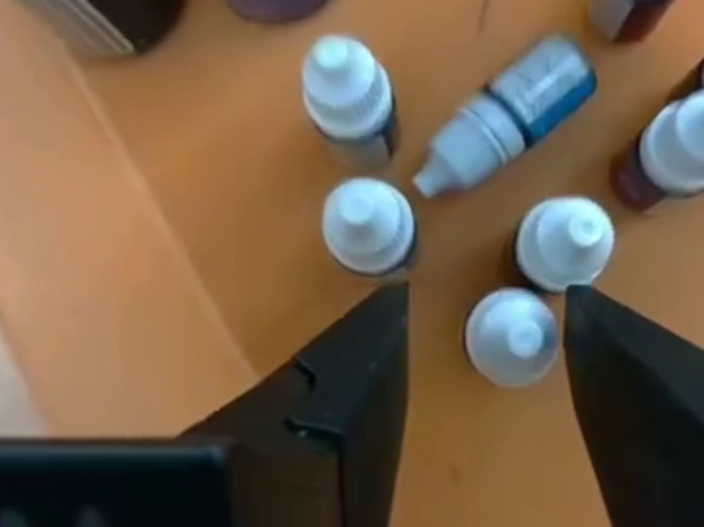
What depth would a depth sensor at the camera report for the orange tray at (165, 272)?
Maybe 152 mm.
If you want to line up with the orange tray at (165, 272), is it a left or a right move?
That's left.
